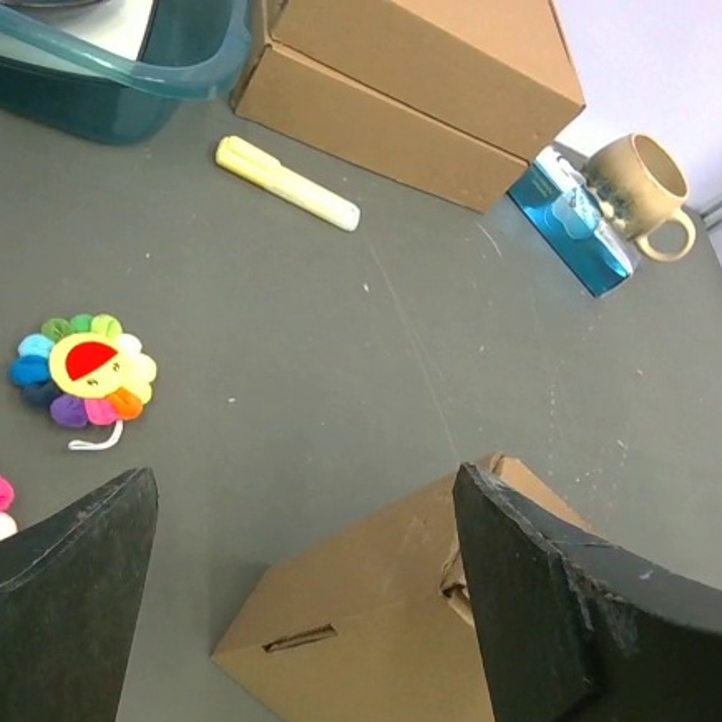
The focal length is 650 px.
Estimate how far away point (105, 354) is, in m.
0.343
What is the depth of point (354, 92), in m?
0.492
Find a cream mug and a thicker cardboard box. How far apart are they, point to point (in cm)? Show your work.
Cream mug: at (634, 178), depth ~ 62.9 cm
Thicker cardboard box: at (483, 65), depth ~ 48.5 cm
Offset across the image ~ 19.3 cm
Depth offset = 62.9 - 48.5 = 14.4 cm
Total distance = sqrt(offset across the image**2 + depth offset**2) = sqrt(19.3**2 + 14.4**2) = 24.1 cm
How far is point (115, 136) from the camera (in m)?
0.422
